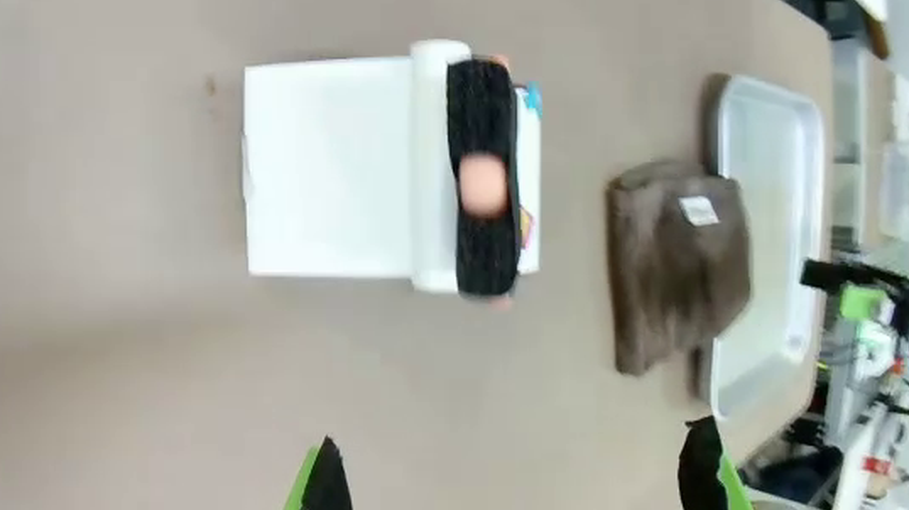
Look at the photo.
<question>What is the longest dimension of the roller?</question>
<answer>0.078 meters</answer>
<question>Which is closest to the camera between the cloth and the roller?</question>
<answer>the roller</answer>
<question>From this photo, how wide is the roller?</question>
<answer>0.020 meters</answer>
